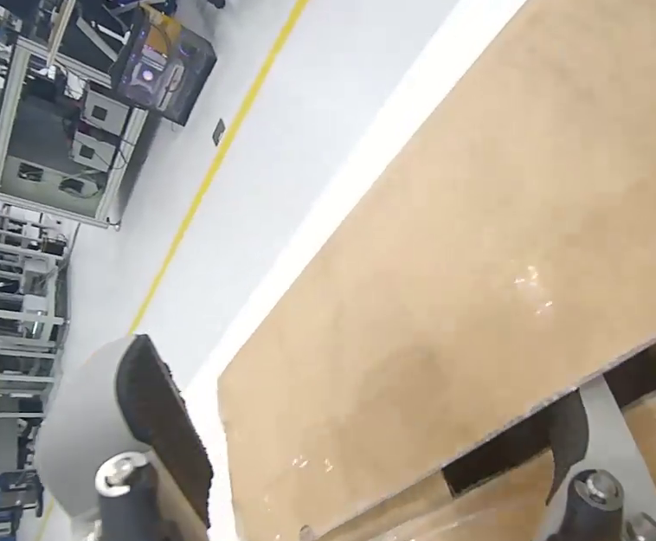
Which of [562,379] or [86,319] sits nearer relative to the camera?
[562,379]

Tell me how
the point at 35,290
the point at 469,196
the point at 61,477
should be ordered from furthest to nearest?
the point at 35,290
the point at 469,196
the point at 61,477

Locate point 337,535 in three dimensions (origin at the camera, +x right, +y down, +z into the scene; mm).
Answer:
(3, 105, 149)

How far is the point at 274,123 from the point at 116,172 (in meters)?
1.94

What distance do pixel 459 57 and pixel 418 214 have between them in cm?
29.2

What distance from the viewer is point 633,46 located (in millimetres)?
111

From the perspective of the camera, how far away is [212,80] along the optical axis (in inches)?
103.09

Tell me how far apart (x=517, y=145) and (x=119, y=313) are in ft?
11.41

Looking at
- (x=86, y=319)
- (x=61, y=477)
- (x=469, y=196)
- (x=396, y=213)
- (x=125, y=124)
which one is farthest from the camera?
(x=86, y=319)

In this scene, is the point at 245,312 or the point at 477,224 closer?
the point at 477,224

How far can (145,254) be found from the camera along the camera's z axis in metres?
2.94

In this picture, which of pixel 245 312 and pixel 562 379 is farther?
pixel 245 312

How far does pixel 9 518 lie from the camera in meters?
4.78

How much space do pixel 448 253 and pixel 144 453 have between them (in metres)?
0.10

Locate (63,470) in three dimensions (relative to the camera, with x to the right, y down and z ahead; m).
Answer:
(-0.057, 0.042, 0.086)

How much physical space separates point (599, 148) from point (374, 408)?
107 millimetres

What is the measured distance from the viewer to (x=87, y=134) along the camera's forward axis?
3.17 m

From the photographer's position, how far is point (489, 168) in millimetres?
135

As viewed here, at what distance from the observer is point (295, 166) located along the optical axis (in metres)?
1.75

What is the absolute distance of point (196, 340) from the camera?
2115 mm

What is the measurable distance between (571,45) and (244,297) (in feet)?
5.81

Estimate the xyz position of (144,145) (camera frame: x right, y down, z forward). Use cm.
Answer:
(-135.4, -91.1, 339.4)

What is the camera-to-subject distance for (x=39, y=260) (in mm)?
4979
